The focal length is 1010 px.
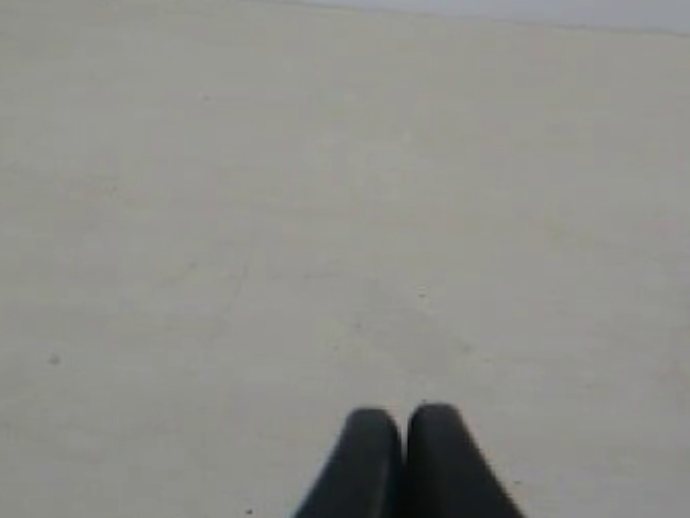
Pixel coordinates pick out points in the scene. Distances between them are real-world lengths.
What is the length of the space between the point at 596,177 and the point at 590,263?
0.255 feet

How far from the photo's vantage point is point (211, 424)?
1.192 feet

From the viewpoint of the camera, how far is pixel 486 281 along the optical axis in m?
0.43

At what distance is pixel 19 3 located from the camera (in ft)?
2.13

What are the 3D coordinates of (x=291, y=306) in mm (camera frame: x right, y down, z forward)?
(-22, 19, 417)

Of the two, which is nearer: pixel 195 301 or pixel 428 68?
pixel 195 301

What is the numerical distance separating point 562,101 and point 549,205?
0.374ft

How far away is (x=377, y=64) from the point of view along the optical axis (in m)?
0.60

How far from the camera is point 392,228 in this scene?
46.4 cm

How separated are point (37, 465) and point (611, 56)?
434mm

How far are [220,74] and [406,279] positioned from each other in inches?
8.41

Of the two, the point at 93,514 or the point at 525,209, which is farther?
the point at 525,209

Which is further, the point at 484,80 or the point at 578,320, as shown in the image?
the point at 484,80

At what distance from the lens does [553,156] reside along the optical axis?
1.710 ft

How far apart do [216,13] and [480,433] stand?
15.27 inches

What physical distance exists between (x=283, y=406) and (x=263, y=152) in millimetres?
181

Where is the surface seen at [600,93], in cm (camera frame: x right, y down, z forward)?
(15.1, -9.8, 58.4)

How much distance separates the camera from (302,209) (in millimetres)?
474

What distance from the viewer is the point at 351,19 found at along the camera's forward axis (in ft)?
2.14

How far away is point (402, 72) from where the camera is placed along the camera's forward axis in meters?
0.60

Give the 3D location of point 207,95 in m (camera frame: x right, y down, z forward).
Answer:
(-0.076, -0.091, 0.563)
